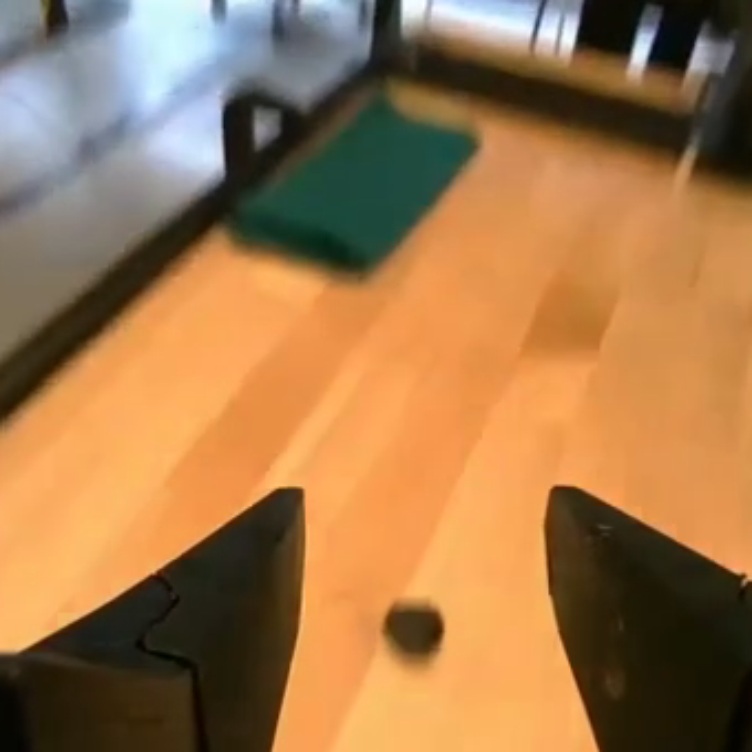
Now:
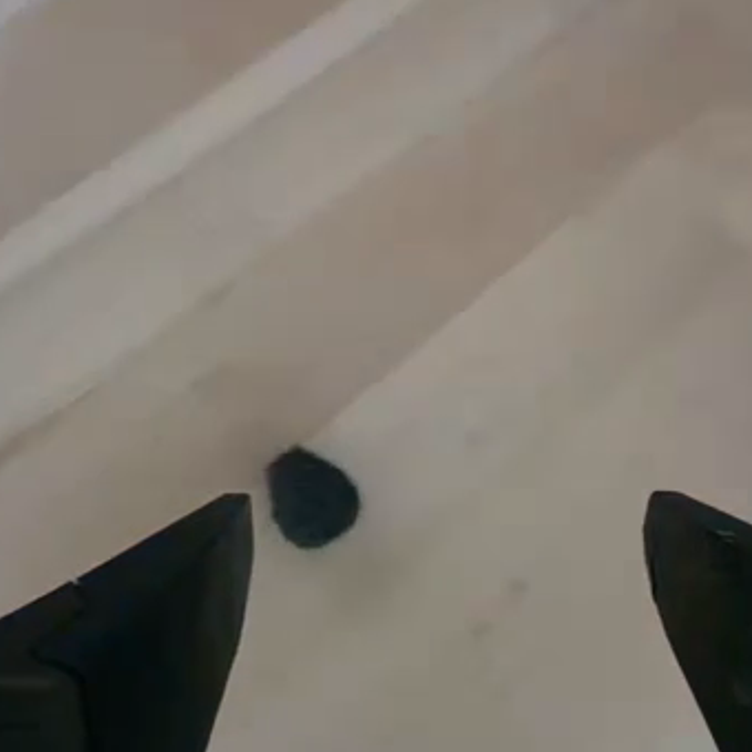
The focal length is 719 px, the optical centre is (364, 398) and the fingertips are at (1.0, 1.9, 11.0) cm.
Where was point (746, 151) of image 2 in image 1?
[543, 378]
